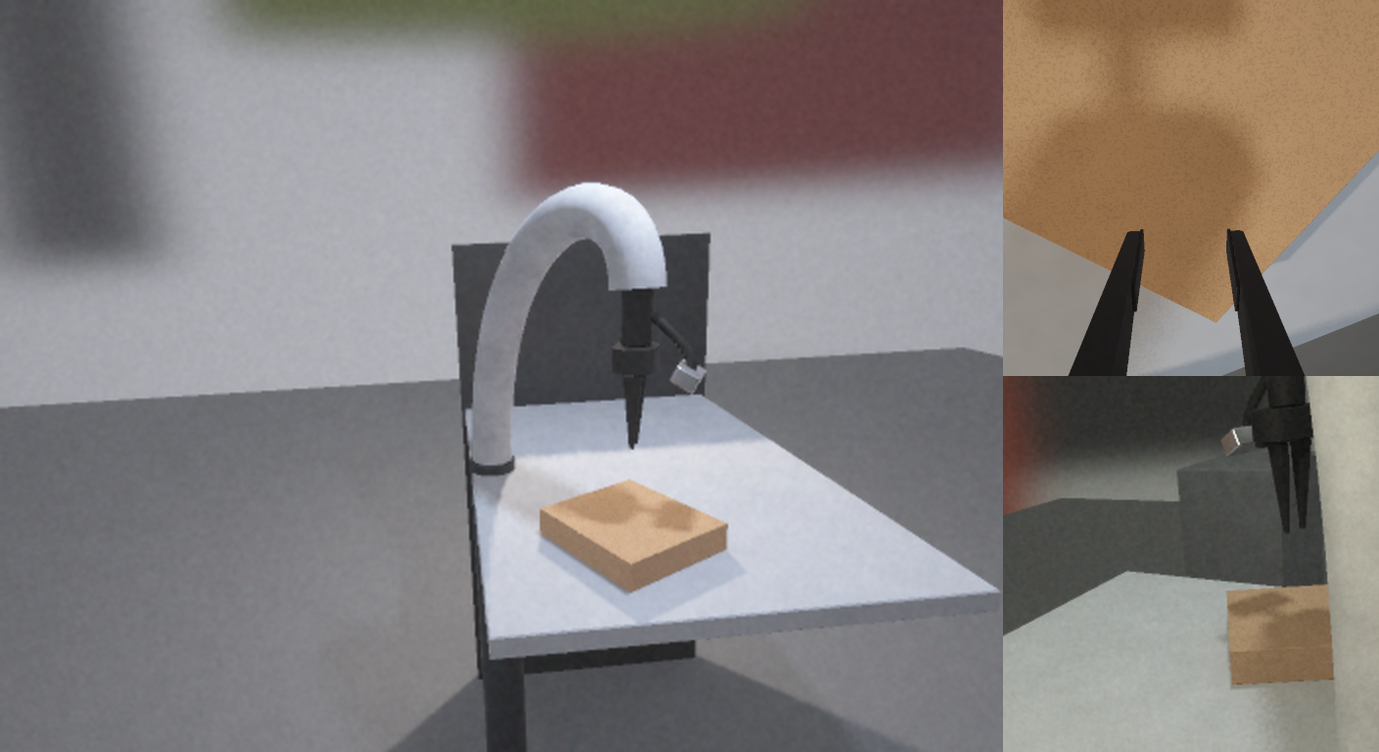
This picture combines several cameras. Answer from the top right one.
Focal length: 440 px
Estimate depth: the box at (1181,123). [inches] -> Roughly 8.4 inches.
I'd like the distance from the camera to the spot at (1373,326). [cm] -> It's 149.6 centimeters away.
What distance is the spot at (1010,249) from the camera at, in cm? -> 29.2 centimeters or so.
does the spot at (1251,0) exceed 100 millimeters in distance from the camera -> Yep
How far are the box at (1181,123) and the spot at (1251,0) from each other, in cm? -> ~6.3 centimeters
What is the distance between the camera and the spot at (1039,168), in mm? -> Estimated at 220 millimeters.
